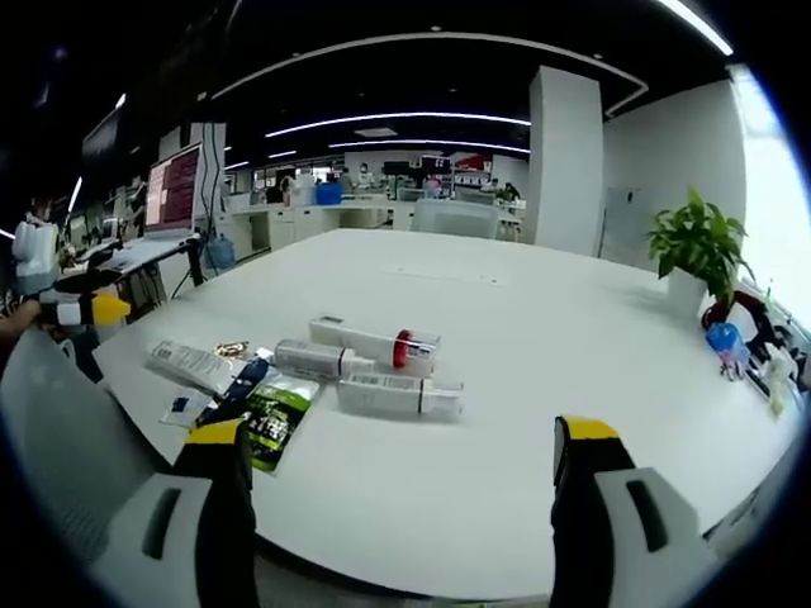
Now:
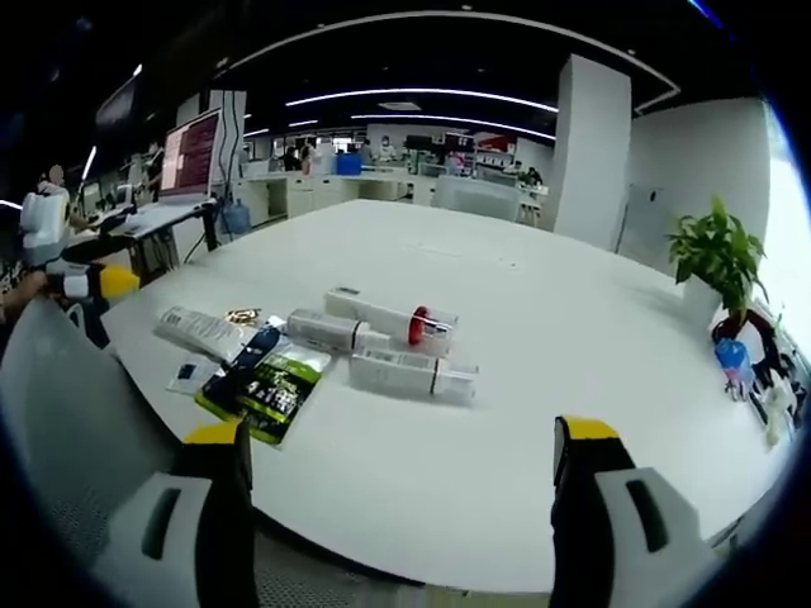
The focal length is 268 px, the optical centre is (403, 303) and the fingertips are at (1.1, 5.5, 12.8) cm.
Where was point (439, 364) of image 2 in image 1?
[424, 384]
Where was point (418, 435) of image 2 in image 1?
[409, 453]
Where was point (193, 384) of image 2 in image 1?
[186, 417]
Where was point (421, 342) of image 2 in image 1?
[405, 365]
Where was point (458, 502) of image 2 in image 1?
[452, 515]
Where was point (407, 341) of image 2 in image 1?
[392, 364]
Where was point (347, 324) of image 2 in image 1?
[333, 352]
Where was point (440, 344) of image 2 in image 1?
[424, 365]
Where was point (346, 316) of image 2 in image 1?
[331, 343]
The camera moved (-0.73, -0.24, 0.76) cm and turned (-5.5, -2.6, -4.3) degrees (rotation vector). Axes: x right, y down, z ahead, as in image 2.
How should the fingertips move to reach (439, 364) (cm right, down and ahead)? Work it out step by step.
In image 1: (424, 384)
Lens distortion: small
Without the rotation = (424, 384) rotated by (5.5, 2.6, 4.3) degrees = (431, 359)
Shift in x = 431 − 439 = -8 px, too small to triangulate
Depth ≈ 24.2 cm
Right of the camera = (x − centre x) × depth ÷ focal length = (439 − 403) × 24.2 ÷ 268 = 3.3 cm
Down from the camera = (y − centre y) × depth ÷ focal length = (364 − 303) × 24.2 ÷ 268 = 5.5 cm
Offset = (right, down, depth) − fingertips = (3.3, 5.5, 24.2) − (1.1, 5.5, 12.8) = (2.2, 0.0, 11.4) cm
Would the fingertips close on that exact spot? no
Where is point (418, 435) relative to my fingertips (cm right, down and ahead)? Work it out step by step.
In image 1: (409, 453)
Lens distortion: too large to triangulate
Depth ≈ 20.3 cm
Right of the camera ≈ 1.3 cm
Down from the camera ≈ 10.9 cm
Offset = (right, down, depth) − fingertips = (1.3, 10.9, 20.3) − (1.1, 5.5, 12.8) = (0.2, 5.4, 7.5) cm
Would the fingertips close on that exact spot? no
